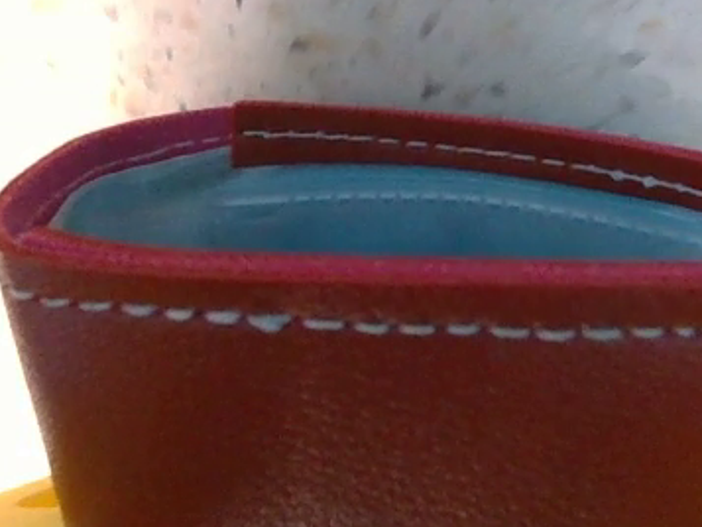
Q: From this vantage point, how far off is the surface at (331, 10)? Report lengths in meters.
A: The surface at (331, 10) sits about 0.089 meters away.
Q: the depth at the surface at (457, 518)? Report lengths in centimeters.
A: 5.5 centimeters from the camera.
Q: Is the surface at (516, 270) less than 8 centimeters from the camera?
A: yes
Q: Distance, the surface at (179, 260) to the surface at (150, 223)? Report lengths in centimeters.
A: The distance is about 2.3 centimeters.
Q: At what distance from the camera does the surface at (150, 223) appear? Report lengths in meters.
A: I'd estimate 0.070 meters.
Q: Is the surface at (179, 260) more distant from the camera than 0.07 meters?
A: no
